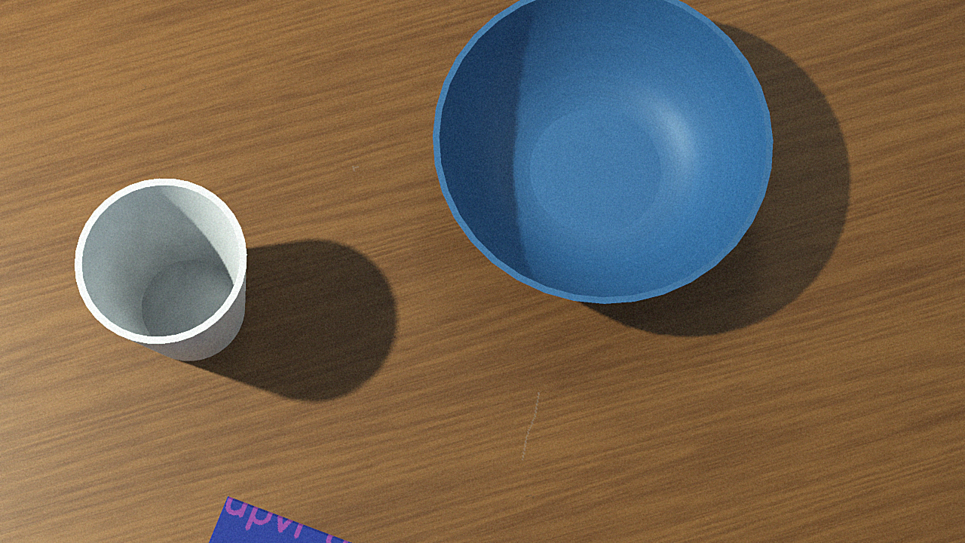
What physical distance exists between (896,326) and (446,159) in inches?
9.01

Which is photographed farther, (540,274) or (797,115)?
(797,115)

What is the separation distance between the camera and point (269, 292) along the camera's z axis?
832 mm

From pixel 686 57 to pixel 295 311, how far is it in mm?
223

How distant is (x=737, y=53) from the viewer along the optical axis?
81.2 cm

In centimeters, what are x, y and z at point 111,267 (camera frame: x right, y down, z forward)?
(-16.6, -0.2, 78.2)

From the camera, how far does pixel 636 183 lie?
0.843 m

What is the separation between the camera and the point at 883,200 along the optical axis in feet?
2.778

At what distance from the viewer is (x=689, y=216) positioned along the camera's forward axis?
2.728ft

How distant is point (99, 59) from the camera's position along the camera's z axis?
0.862 m

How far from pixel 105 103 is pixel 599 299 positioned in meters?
0.266

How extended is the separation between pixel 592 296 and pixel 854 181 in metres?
0.158

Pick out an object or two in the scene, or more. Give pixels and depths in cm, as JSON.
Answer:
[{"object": "bowl", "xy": [602, 145], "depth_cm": 84.8}]

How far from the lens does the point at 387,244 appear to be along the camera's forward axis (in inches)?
33.00

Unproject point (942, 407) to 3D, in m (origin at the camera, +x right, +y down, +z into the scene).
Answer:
(0.216, 0.064, 0.820)

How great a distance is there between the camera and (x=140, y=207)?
770 mm
